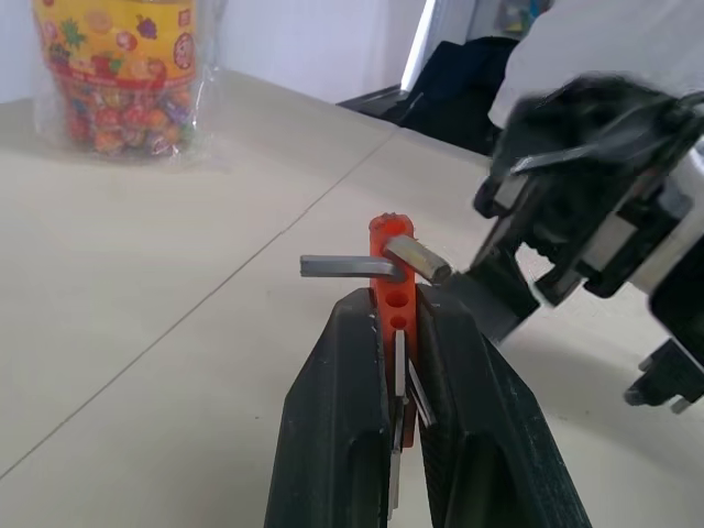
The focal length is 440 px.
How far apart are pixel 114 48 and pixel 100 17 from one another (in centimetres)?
2.5

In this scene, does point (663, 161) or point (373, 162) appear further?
point (373, 162)

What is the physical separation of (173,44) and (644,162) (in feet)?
1.376

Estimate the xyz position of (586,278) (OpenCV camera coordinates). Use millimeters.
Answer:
(81, 4, 147)

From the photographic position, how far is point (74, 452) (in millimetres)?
214

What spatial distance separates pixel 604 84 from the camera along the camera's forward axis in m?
0.133

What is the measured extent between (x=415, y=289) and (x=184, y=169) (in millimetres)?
424

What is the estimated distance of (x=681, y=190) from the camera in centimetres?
13.2

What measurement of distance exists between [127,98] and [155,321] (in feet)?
0.795

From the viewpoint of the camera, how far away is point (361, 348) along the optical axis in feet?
0.226

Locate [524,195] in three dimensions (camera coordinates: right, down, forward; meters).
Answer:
(0.057, -0.024, 0.141)

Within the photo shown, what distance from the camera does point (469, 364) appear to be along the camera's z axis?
0.067 m

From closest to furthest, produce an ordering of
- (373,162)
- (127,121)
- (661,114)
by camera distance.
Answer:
(661,114) < (127,121) < (373,162)

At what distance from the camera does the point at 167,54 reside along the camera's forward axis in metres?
0.406

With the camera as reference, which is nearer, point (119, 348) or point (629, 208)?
point (629, 208)

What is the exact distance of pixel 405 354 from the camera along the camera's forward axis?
0.079 meters

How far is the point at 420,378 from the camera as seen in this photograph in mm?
76

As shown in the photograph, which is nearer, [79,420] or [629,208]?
[629,208]

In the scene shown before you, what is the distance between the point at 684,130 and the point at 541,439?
4.59 inches

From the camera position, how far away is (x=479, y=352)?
69mm

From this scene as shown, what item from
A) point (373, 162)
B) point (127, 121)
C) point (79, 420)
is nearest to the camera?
point (79, 420)

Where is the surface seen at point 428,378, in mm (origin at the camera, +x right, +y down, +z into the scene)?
(13, 19, 72)
